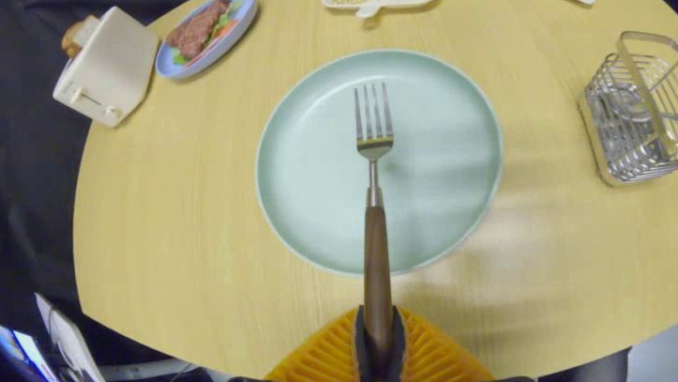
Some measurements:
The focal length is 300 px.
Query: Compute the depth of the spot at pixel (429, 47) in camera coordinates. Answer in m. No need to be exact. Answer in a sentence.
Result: The depth of the spot at pixel (429, 47) is 0.26 metres.
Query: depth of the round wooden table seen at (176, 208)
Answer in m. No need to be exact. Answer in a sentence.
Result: Relative to the camera, the round wooden table seen at (176, 208) sits at a depth of 0.32 metres.
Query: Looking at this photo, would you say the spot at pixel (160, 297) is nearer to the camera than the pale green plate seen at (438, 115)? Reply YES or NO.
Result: NO
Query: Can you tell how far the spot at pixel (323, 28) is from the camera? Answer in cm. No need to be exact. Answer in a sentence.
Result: From the viewpoint of this photo, the spot at pixel (323, 28) is 32 centimetres away.
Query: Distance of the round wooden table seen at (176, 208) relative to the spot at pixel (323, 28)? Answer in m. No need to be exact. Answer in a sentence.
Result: The real-world distance between the spot at pixel (323, 28) and the round wooden table seen at (176, 208) is approximately 0.30 metres.
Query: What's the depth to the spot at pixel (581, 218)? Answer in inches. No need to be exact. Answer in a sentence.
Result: Relative to the camera, the spot at pixel (581, 218) sits at a depth of 7 inches.
